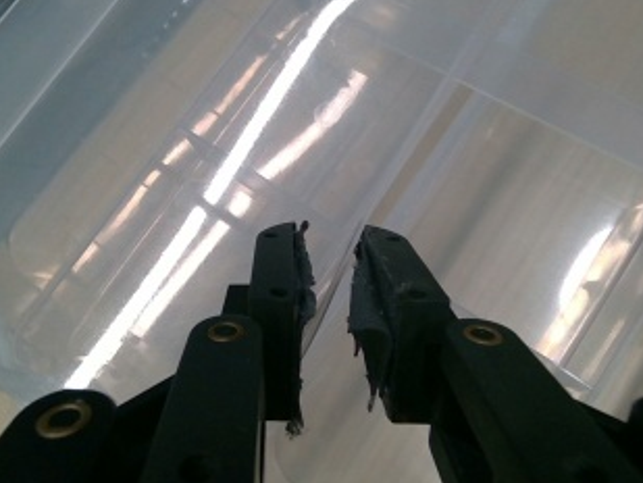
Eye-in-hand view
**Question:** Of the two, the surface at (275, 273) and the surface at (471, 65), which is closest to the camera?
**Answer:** The surface at (275, 273).

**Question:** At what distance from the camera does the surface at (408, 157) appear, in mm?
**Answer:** 306 mm.

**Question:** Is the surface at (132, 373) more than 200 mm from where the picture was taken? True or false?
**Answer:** True.

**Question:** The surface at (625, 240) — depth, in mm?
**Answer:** 279 mm.

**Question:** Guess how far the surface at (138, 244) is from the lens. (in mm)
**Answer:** 310 mm.

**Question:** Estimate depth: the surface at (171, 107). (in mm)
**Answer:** 334 mm.

